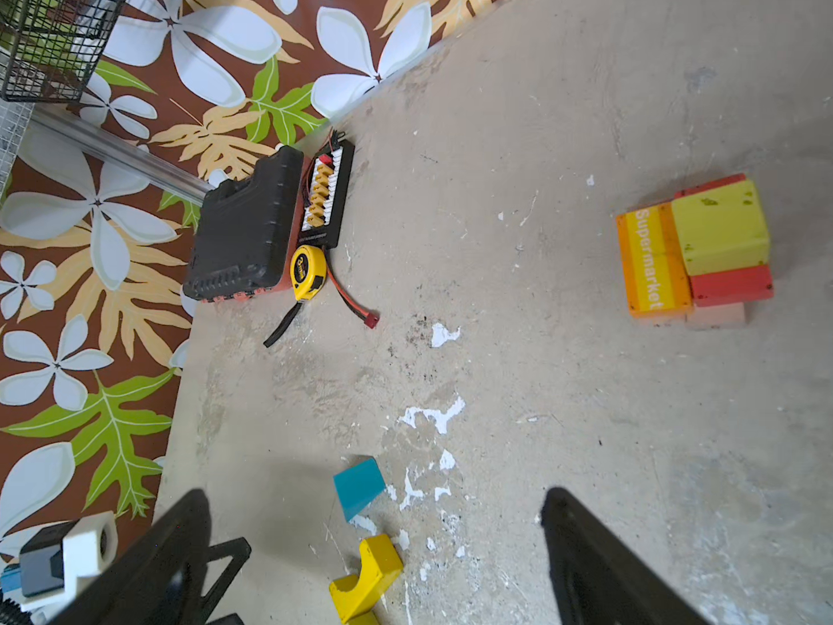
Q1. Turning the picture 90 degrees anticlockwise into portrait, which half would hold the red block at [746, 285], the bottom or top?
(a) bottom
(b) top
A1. b

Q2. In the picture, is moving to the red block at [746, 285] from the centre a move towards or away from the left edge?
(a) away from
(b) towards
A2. a

